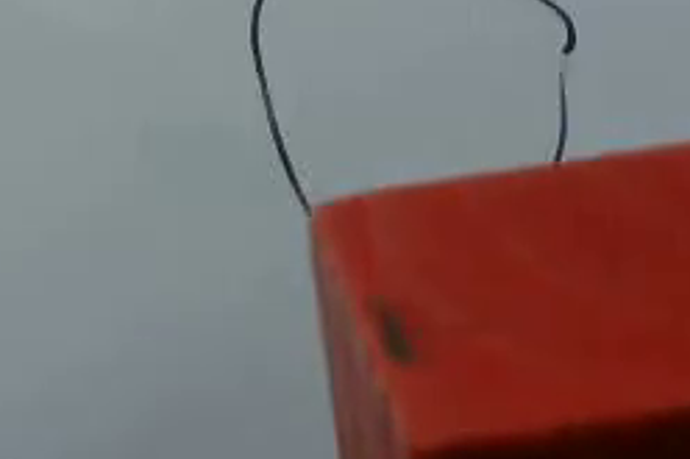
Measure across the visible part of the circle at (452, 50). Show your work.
Real span ≈ 9.2 cm
Edge pixels: (258, 92), (574, 25)
Span in pixels = √((574 − 258)² + (92 − 25)²) = 323 px
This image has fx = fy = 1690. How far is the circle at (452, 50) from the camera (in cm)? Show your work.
Distance from the camera = focal length × real span / span in pixels = 1690 × 9.2 / 323 = 48.1 cm
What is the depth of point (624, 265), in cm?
9.6
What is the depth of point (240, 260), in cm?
45.8
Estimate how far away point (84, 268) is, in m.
0.46
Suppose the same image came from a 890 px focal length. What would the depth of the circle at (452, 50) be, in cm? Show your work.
Distance from the camera = focal length × real span / span in pixels = 890 × 9.2 / 323 = 25.3 cm
